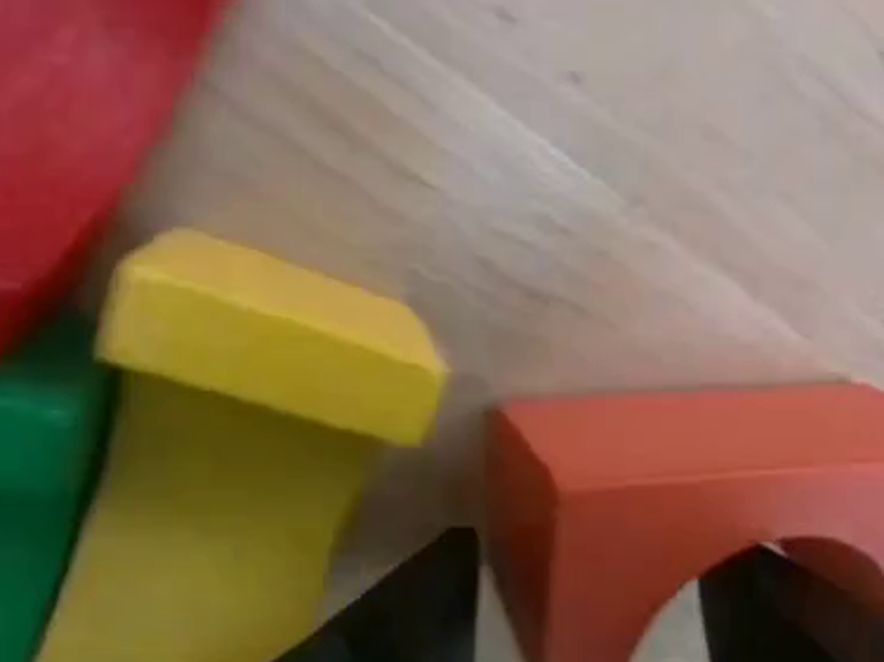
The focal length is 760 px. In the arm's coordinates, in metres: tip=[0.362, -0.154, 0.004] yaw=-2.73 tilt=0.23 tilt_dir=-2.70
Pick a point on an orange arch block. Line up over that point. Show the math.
Orange arch block: pixel (736, 526)
Spot straight below the gripper: (588, 552)
Error right in the image ≈ 0.010 m
Error up in the image ≈ 0.014 m
Image right, in the arm's axes = (cos(yaw), sin(yaw)) = (cos(-2.73), sin(-2.73)) = (-0.916, -0.400)
Image up, in the arm's axes = (-sin(yaw), cos(yaw)) = (0.400, -0.916)
Move = error right × image right + error up × image up = 0.010 × (-0.916, -0.400) + 0.014 × (0.400, -0.916) = (-0.004, -0.017) m
New position = tip + move = (0.362, -0.154) + (-0.004, -0.017) = (0.358, -0.171) m
Length of the move = √((-0.004)² + (-0.017)²) = 0.017 m
Lined up before the move (within 0.02 m)? 0.017 < 0.02, so yes
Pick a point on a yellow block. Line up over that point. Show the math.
Yellow block: pixel (227, 491)
Spot straight below the gripper: (588, 552)
Error right in the image ≈ -0.045 m
Error up in the image ≈ 0.022 m
Image right, in the arm's axes = (cos(yaw), sin(yaw)) = (cos(-2.73), sin(-2.73)) = (-0.916, -0.400)
Image up, in the arm's axes = (-sin(yaw), cos(yaw)) = (0.400, -0.916)
Move = error right × image right + error up × image up = -0.045 × (-0.916, -0.400) + 0.022 × (0.400, -0.916) = (0.050, -0.002) m
New position = tip + move = (0.362, -0.154) + (0.050, -0.002) = (0.412, -0.156) m
Length of the move = √(0.050² + (-0.002)²) = 0.050 m
Lined up before the move (within 0.02 m)? 0.050 ≥ 0.02, so no
